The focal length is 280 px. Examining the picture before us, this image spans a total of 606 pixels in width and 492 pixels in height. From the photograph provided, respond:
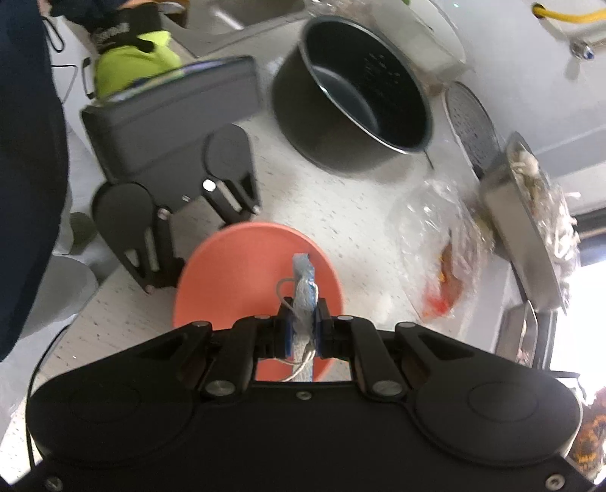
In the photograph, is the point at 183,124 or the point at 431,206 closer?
the point at 183,124

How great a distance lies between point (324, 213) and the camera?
34.7 cm

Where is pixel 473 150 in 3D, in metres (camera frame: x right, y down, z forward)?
(0.340, -0.173, 0.475)

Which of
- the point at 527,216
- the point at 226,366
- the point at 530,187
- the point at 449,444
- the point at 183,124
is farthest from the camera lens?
the point at 530,187

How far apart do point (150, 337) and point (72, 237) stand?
843 millimetres

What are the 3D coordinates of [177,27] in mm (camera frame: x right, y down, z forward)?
(-173, -289, 283)

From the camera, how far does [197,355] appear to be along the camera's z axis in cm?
7.3

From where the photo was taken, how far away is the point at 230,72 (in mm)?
115

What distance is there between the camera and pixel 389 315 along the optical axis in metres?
0.372

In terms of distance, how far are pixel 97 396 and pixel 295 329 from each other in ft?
0.282

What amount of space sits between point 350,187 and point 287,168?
0.314 feet

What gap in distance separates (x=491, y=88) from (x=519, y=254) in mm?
404

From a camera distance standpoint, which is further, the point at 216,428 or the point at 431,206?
the point at 431,206

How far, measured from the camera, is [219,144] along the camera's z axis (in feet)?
0.622

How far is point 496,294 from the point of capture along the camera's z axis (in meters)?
0.390

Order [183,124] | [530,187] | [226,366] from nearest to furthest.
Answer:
[226,366]
[183,124]
[530,187]

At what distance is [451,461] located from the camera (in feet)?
0.107

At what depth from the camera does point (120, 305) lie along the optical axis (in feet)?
0.706

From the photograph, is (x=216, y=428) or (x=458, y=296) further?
(x=458, y=296)

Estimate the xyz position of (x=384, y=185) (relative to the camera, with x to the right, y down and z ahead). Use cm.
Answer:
(12.3, -7.8, 41.4)

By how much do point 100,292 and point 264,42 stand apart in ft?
1.299

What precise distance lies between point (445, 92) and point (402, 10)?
183 millimetres

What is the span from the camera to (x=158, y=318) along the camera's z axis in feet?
0.760
